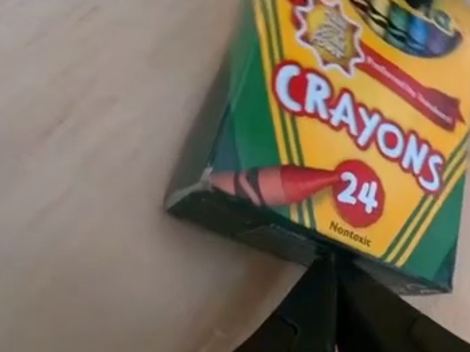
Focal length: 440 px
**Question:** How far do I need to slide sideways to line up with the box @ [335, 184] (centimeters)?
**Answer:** left 0.1

